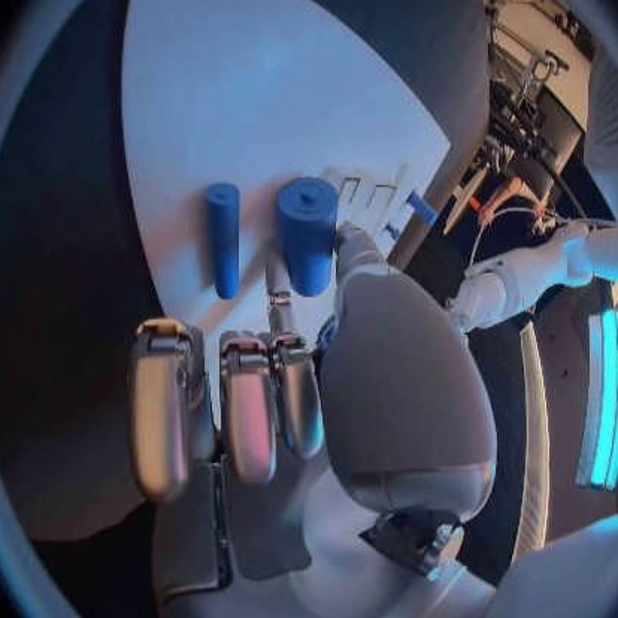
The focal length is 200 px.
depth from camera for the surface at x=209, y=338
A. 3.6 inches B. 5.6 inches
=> B.
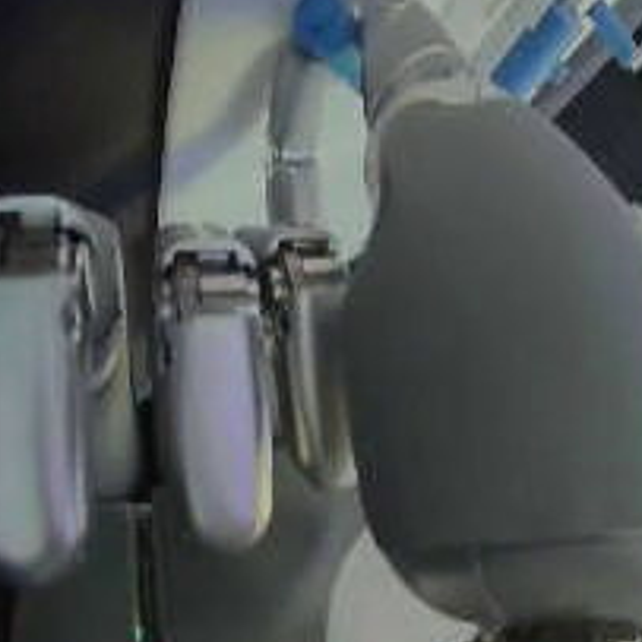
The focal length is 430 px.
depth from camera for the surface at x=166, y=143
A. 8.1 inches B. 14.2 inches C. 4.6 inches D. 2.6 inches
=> C.
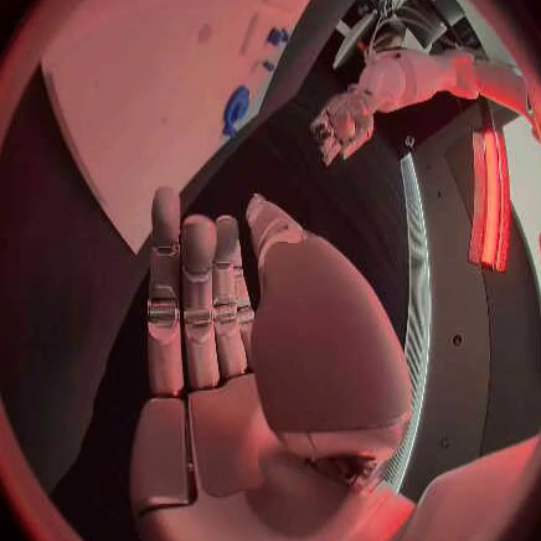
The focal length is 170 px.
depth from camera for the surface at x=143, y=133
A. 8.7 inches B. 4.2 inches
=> B.
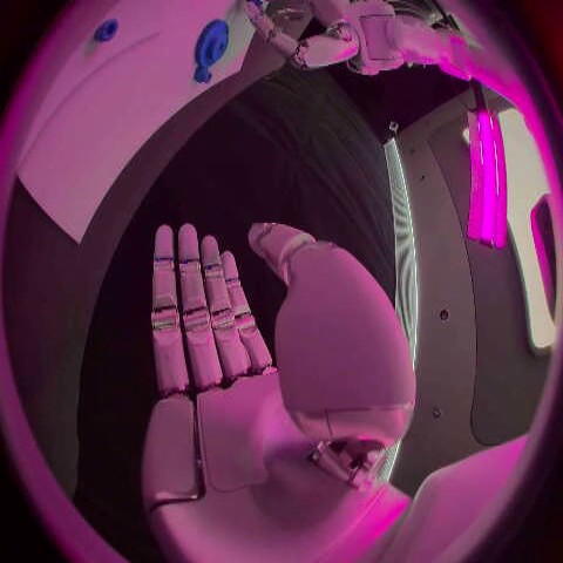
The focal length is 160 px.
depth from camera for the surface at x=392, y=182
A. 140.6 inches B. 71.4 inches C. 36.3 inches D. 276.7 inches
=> B.
